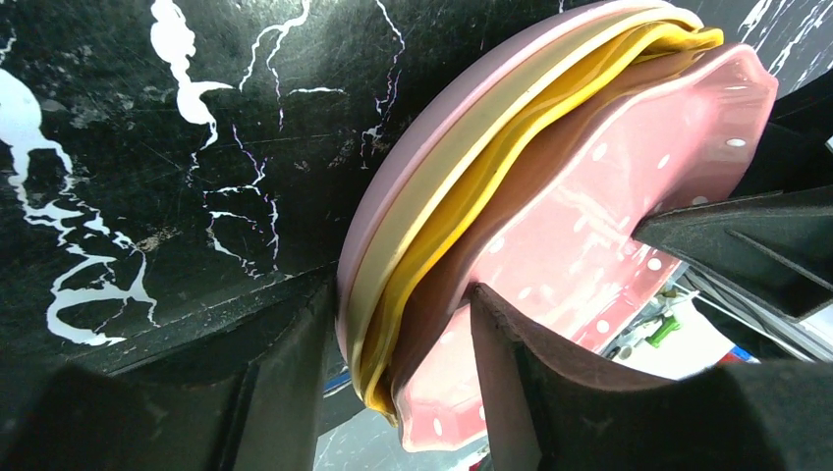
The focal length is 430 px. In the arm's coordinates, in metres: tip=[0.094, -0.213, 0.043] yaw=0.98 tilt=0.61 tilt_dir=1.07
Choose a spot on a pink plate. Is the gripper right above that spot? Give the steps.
Pink plate: at (663, 147)
Going straight down, the gripper lands at: (355, 235)
Error right in the picture: about 0.112 m
Error up in the picture: about 0.025 m
Picture right, in the arm's axes = (cos(yaw), sin(yaw)) = (cos(0.98), sin(0.98)) = (0.557, 0.830)
Picture up, in the arm's axes = (-sin(yaw), cos(yaw)) = (-0.830, 0.557)
Move = error right * picture right + error up * picture up = 0.112 * (0.557, 0.830) + 0.025 * (-0.830, 0.557) = (0.042, 0.107) m
Goal = tip + move = (0.094, -0.213) + (0.042, 0.107) = (0.136, -0.106) m
Distance to move = sqrt(0.042^2 + 0.107^2) = 0.115 m
Lined up (within 0.02 m)? 0.115 >= 0.02, so no
